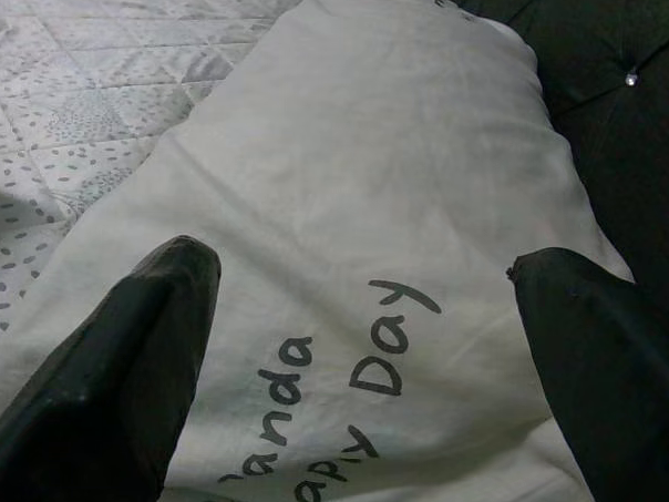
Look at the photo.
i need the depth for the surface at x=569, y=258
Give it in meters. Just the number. 0.087
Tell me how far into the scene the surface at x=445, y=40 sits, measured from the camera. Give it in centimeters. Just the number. 38.3
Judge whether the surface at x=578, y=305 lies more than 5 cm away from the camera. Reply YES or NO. YES
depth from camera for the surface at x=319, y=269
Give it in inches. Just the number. 8.4
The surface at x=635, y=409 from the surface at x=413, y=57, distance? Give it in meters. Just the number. 0.326
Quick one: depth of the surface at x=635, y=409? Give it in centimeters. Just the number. 6.5
